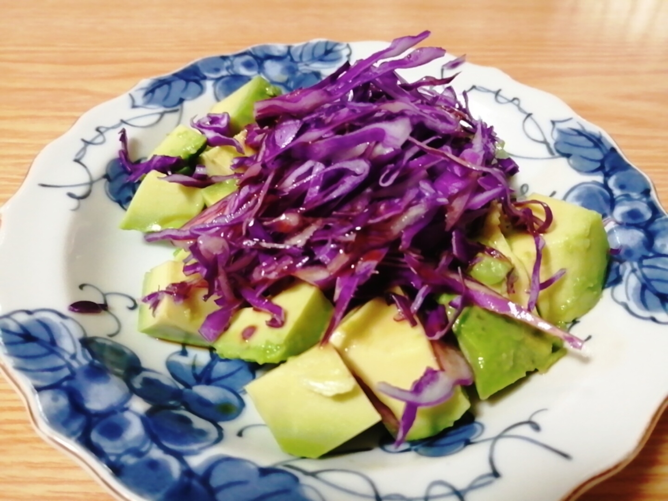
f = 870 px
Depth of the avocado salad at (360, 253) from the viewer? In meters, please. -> 0.232 meters.
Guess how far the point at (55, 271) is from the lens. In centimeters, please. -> 24.2 centimeters.
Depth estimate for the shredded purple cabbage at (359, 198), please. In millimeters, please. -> 237 millimeters.
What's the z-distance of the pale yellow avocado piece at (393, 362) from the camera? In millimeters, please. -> 219 millimeters.
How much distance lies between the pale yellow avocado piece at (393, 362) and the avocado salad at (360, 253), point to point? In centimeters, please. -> 3.1 centimeters.
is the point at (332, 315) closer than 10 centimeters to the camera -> No.
